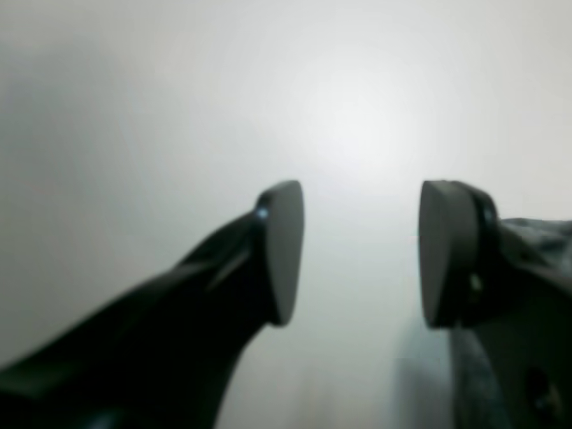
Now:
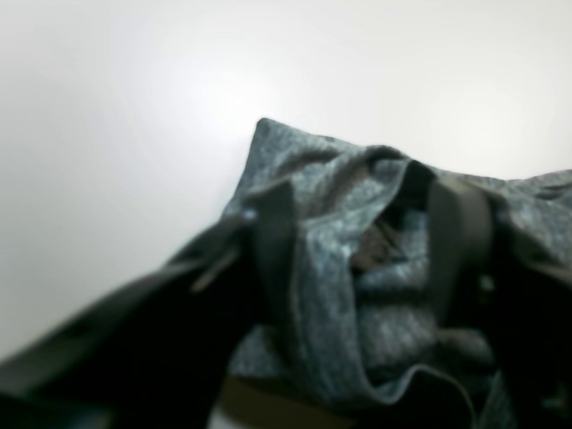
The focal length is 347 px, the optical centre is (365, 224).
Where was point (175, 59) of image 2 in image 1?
[372, 131]
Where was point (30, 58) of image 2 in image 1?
[261, 128]
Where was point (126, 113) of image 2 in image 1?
[329, 179]
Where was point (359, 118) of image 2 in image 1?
[544, 196]
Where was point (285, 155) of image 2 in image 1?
hidden
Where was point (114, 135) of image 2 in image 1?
[318, 198]
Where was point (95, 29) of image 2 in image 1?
[310, 104]
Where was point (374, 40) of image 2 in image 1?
[565, 113]
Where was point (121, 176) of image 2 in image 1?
[321, 235]
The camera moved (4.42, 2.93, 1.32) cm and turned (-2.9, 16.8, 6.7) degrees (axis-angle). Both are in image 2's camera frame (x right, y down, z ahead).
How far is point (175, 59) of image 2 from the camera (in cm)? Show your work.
Same point in image 1: (372, 131)
Lens distortion: small
Corrected for the turn = (372, 131) rotated by (2.9, -16.8, -6.7) degrees = (254, 113)
Shift in x = 254 - 175 = 79 px
Pixels from centre = 254 - 365 = -111 px
Depth = (focal length × move right - pixels from centre × move ahead) / shift = (347 × 4.42 - (-111) × 1.32) / 79 = (1533.74 - (-146.52)) / 79 = 1680.26 / 79 = 21.3 cm
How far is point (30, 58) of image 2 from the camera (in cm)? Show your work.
Same point in image 1: (261, 128)
Lens distortion: too large to triangulate
Estimated depth ≈ 19.3 cm
